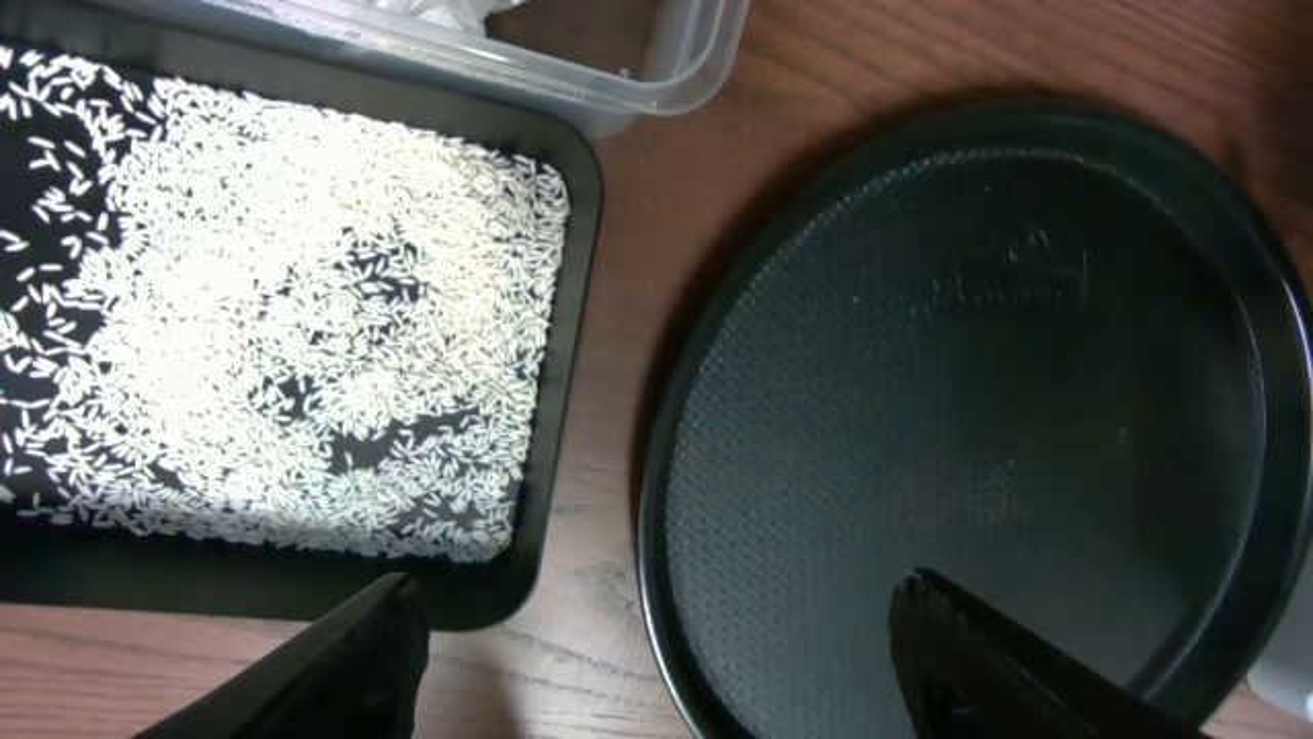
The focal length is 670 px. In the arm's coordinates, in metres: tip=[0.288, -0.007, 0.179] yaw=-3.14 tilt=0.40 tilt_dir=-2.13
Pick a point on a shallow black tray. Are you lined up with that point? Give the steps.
Shallow black tray: at (107, 567)
Spot straight below the gripper: (562, 397)
Gap right in the image ~ -0.165 m
Gap up in the image ~ -0.059 m
Image right, in the arm's axes = (cos(yaw), sin(yaw)) = (cos(-3.14), sin(-3.14)) = (-1.000, -0.002)
Image up, in the arm's axes = (-sin(yaw), cos(yaw)) = (0.002, -1.000)
Move = gap right * image right + gap up * image up = -0.165 * (-1.000, -0.002) + (-0.059) * (0.002, -1.000) = (0.165, 0.059) m
Target = tip + move = (0.288, -0.007) + (0.165, 0.059) = (0.453, 0.052) m
Length of the move = sqrt(0.165**2 + 0.059**2) = 0.175 m
Lined up (within 0.02 m)? 0.175 >= 0.02, so no
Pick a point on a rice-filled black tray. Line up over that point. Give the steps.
Rice-filled black tray: at (148, 563)
Spot straight below the gripper: (562, 397)
Gap right in the image ~ -0.153 m
Gap up in the image ~ -0.059 m
Image right, in the arm's axes = (cos(yaw), sin(yaw)) = (cos(-3.14), sin(-3.14)) = (-1.000, -0.002)
Image up, in the arm's axes = (-sin(yaw), cos(yaw)) = (0.002, -1.000)
Move = gap right * image right + gap up * image up = -0.153 * (-1.000, -0.002) + (-0.059) * (0.002, -1.000) = (0.153, 0.059) m
Target = tip + move = (0.288, -0.007) + (0.153, 0.059) = (0.441, 0.052) m
Length of the move = sqrt(0.153**2 + 0.059**2) = 0.164 m
Lined up before moving (within 0.02 m)? 0.164 >= 0.02, so no
